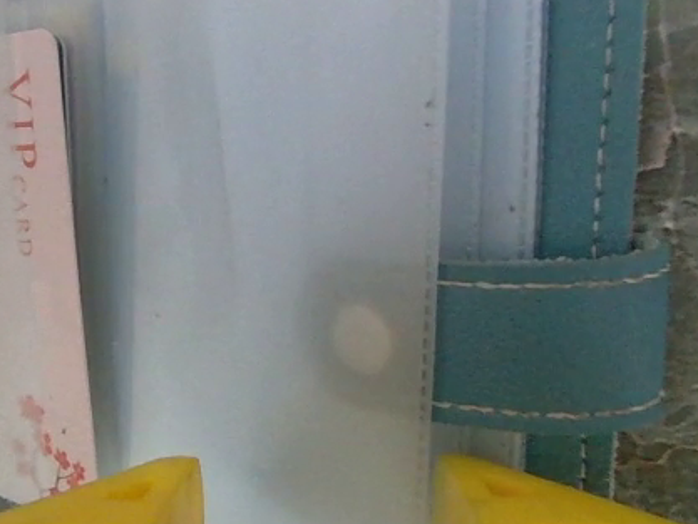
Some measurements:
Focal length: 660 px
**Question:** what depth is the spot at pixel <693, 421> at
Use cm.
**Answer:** Approx. 8.8 cm.

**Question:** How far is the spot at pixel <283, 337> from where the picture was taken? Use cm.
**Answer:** Approx. 9.8 cm.

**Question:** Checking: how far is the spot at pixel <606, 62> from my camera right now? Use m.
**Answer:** Approx. 0.079 m.

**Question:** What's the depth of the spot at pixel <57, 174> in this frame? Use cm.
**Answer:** Approx. 10.3 cm.

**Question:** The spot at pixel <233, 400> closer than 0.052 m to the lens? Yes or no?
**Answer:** No.

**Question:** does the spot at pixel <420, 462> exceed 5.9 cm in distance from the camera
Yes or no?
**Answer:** Yes.

